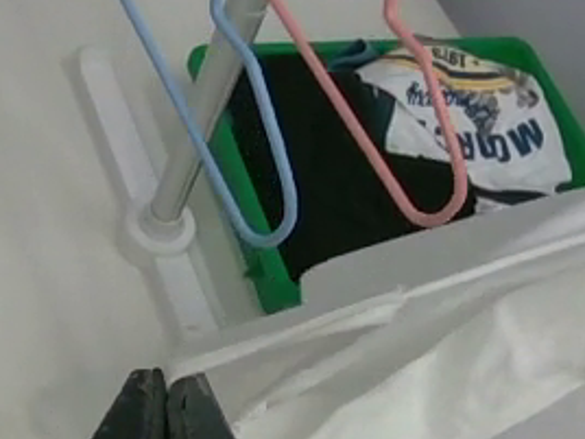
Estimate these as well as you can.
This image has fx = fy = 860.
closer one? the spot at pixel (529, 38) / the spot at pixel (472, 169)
The spot at pixel (472, 169)
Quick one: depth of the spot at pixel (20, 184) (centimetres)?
About 65.7 cm
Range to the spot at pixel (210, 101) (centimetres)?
About 53.1 cm
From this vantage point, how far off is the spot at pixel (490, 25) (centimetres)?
About 100.7 cm
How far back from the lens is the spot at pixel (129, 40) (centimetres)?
About 78.7 cm
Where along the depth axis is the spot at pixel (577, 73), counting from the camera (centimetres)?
About 92.1 cm
